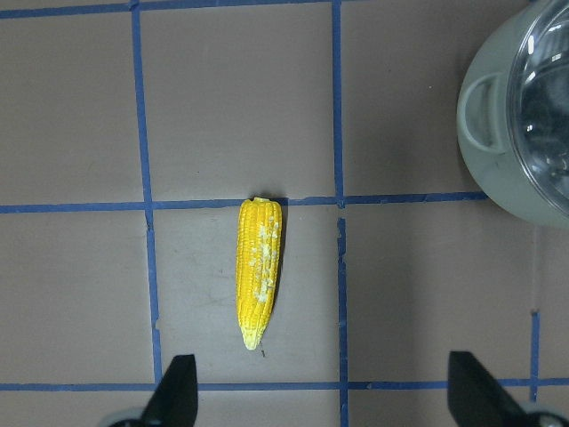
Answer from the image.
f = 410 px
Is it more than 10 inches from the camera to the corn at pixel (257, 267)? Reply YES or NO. YES.
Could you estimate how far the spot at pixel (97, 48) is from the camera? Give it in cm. 50 centimeters.
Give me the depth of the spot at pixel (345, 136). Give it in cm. 50 centimeters.
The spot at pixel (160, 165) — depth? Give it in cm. 51 centimeters.
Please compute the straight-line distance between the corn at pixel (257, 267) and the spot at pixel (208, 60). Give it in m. 0.25 meters.
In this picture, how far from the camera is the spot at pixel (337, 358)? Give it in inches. 21 inches.
